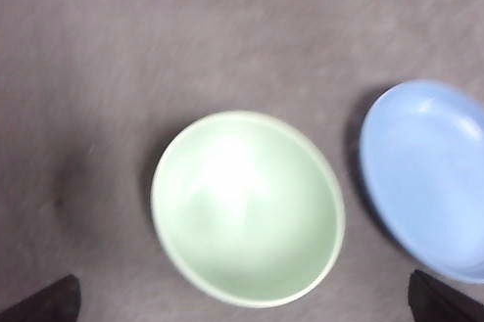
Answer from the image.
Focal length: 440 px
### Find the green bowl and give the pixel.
<248, 208>

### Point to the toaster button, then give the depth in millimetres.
I can't spot any toaster button.

